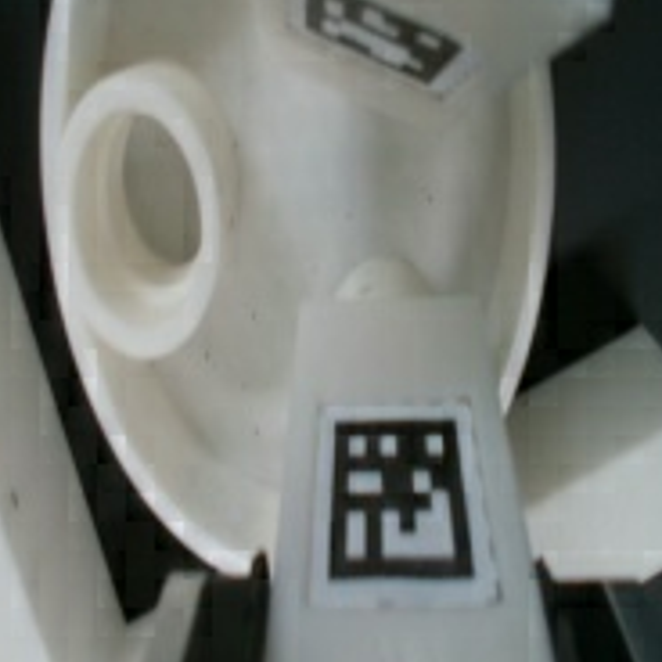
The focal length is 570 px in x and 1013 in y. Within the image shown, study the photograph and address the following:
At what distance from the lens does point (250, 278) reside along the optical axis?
0.141 m

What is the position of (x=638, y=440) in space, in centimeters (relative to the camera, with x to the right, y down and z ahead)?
(6.8, 1.4, 12.3)

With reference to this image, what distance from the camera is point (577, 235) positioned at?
144mm

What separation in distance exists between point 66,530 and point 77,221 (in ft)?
0.172

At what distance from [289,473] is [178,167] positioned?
2.70 inches

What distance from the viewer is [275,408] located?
0.146 m

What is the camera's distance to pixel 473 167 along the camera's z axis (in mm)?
134

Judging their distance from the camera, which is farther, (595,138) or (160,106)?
(595,138)

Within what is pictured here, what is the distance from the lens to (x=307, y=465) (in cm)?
8.5

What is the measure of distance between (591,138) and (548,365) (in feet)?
0.115

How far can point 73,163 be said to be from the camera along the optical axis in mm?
118

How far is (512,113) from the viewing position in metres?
0.128

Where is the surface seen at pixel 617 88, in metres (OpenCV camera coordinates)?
(0.071, -0.034, 0.137)

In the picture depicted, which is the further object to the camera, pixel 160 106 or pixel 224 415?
pixel 224 415

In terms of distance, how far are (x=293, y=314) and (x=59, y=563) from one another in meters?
0.066

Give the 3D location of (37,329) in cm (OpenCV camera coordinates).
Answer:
(-7.5, 0.0, 15.1)

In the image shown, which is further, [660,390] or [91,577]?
[91,577]

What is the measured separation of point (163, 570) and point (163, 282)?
54 mm

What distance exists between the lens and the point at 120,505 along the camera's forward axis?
0.160m

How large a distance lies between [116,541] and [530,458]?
112 mm

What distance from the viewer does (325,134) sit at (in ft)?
0.440
